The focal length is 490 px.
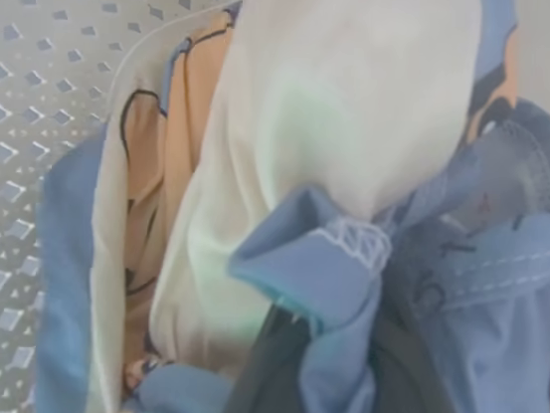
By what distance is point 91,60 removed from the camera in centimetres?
17.6

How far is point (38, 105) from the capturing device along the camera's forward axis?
0.544 feet

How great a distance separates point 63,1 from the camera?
0.489 ft

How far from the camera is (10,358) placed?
6.23 inches

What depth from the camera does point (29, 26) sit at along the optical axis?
5.83 inches

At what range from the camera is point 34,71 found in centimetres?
15.9

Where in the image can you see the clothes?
(493, 250)

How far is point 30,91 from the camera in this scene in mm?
161
